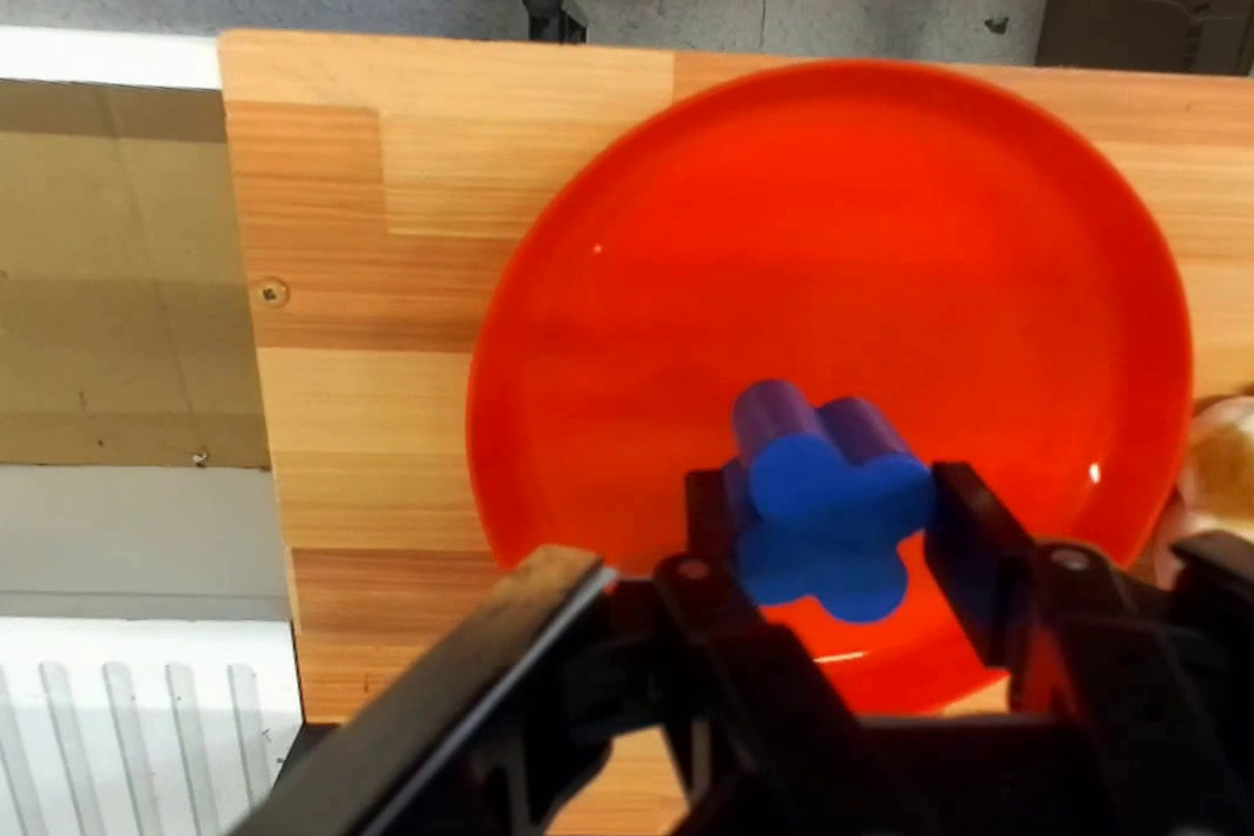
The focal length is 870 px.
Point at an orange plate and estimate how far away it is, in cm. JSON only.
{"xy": [852, 233], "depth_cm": 23.6}
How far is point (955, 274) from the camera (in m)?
0.24
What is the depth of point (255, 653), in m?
0.28
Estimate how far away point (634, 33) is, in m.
0.77
